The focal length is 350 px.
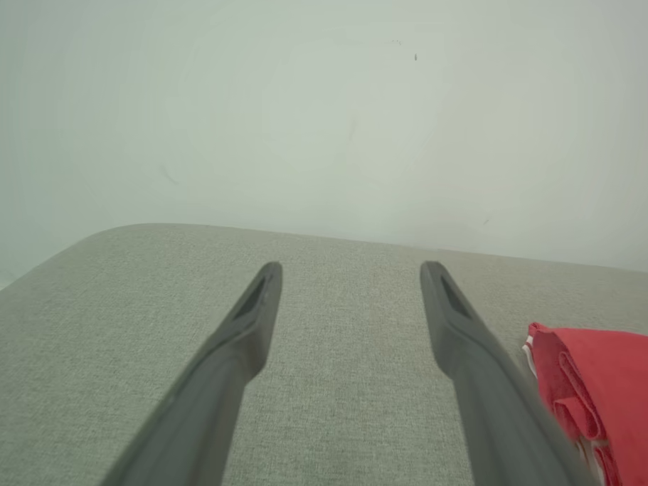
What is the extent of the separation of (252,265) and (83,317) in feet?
0.52

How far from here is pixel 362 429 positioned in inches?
8.37

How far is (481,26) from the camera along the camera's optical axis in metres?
0.51

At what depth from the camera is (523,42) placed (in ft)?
1.69

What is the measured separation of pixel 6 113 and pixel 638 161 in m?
1.11

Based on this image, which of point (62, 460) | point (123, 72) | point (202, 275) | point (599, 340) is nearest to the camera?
point (62, 460)

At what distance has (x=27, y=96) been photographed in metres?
0.60

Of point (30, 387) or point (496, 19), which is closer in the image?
point (30, 387)

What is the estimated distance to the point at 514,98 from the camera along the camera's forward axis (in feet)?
1.79

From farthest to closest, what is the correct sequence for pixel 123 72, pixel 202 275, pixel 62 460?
pixel 123 72 > pixel 202 275 > pixel 62 460

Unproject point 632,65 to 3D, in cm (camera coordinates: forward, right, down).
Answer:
(51.0, 49.0, -28.5)

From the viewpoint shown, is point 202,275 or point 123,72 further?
point 123,72

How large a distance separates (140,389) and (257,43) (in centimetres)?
51.1

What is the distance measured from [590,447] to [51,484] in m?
0.31

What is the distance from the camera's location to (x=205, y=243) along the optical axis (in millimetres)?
440

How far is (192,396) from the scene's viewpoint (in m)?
0.07

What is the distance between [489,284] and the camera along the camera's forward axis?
1.241 ft

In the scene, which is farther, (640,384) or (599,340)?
(599,340)

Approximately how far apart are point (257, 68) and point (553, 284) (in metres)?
0.53

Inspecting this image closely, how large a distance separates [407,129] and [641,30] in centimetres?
38.5

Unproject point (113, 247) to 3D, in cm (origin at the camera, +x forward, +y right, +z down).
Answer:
(43.2, -25.5, 0.5)

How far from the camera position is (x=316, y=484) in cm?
18.5

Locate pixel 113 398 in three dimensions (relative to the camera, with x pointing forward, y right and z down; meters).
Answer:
(0.229, -0.140, 0.103)
